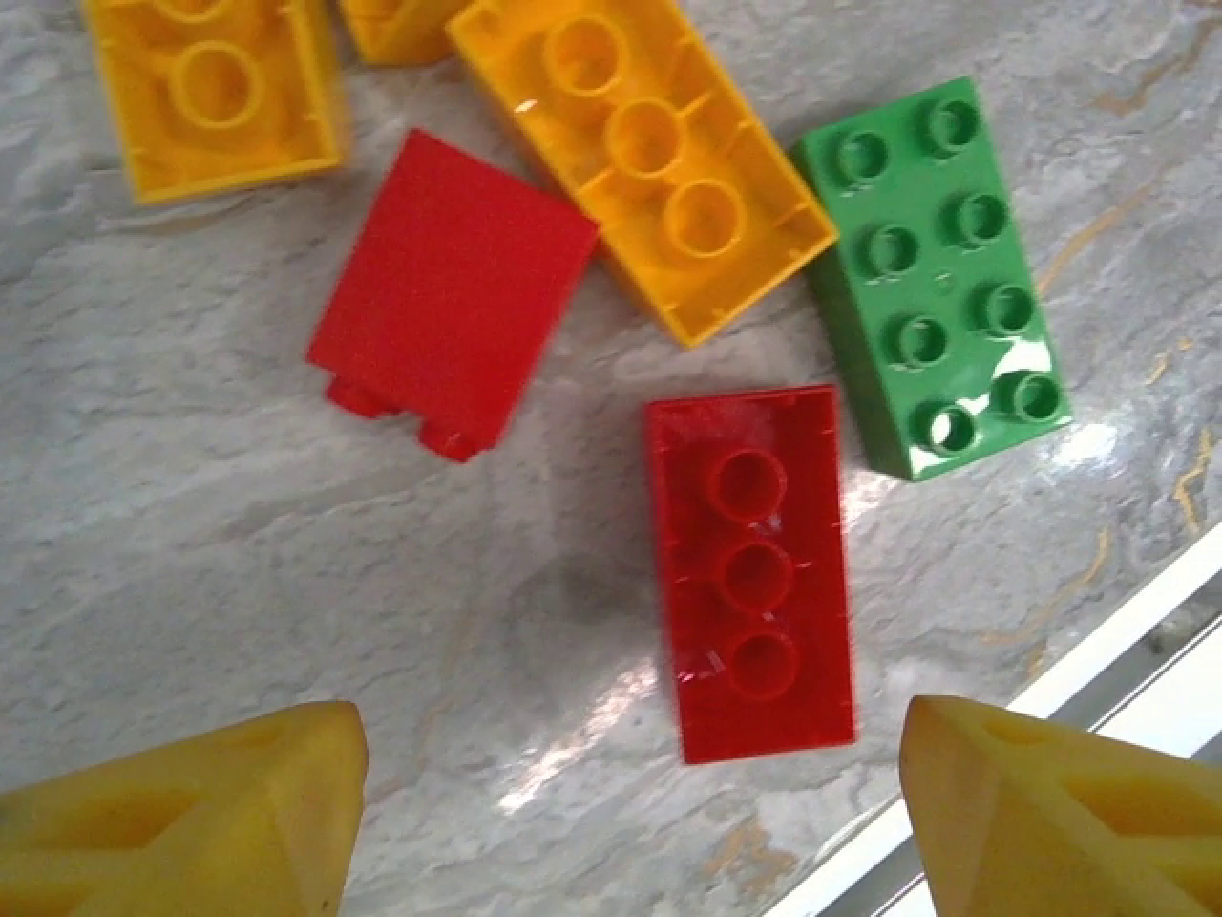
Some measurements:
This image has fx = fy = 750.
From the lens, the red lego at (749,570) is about 132 mm away.
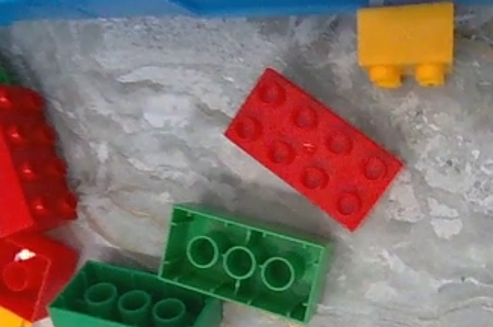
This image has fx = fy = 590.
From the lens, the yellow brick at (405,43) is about 197 mm away.
